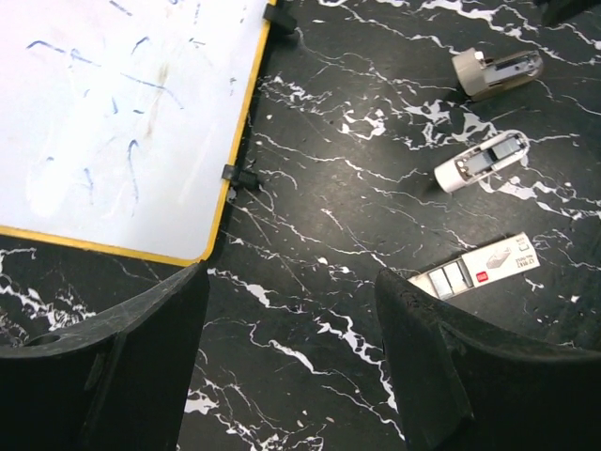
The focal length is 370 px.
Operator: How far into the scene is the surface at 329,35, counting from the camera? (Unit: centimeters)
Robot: About 34.8cm.
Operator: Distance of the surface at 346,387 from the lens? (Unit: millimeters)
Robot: About 338mm.
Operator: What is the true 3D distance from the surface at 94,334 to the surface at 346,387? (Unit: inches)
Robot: About 11.9in.
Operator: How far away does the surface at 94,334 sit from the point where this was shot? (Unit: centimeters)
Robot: About 7.8cm.
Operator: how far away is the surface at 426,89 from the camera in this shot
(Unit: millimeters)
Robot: About 334mm.
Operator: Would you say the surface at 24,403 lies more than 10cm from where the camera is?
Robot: No.
